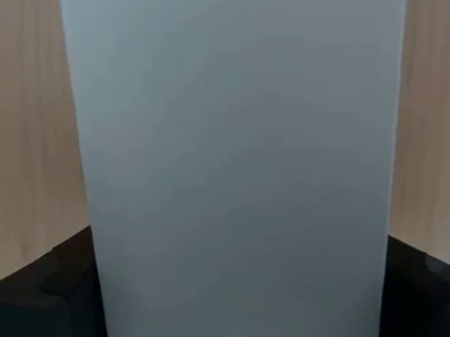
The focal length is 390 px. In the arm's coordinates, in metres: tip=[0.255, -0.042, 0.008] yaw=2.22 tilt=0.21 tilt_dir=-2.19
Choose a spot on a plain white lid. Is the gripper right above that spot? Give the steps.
Plain white lid: at (241, 141)
Going straight down, the gripper lands at: (227, 220)
Offset right in the image ≈ 0.001 m
Offset up in the image ≈ 0.028 m
Image right, in the arm's axes = (cos(yaw), sin(yaw)) = (cos(2.22), sin(2.22)) = (-0.605, 0.797)
Image up, in the arm's axes = (-sin(yaw), cos(yaw)) = (-0.797, -0.605)
Move = offset right × image right + offset up × image up = 0.001 × (-0.605, 0.797) + 0.028 × (-0.797, -0.605) = (-0.023, -0.016) m
Goal = tip + move = (0.255, -0.042) + (-0.023, -0.016) = (0.232, -0.058) m
Distance to move = √((-0.023)² + (-0.016)²) = 0.028 m
Lined up (within 0.02 m)? 0.028 ≥ 0.02, so no
